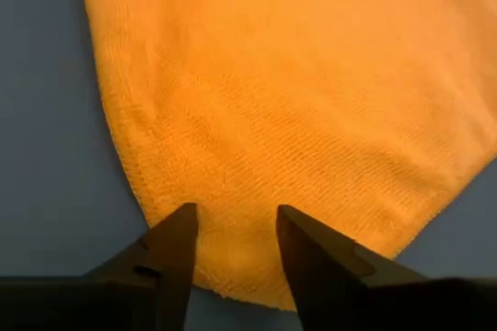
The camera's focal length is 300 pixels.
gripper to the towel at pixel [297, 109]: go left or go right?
right
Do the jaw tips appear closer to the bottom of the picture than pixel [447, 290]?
no
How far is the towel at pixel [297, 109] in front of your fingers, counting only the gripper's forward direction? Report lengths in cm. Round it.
5
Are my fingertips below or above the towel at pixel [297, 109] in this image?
below
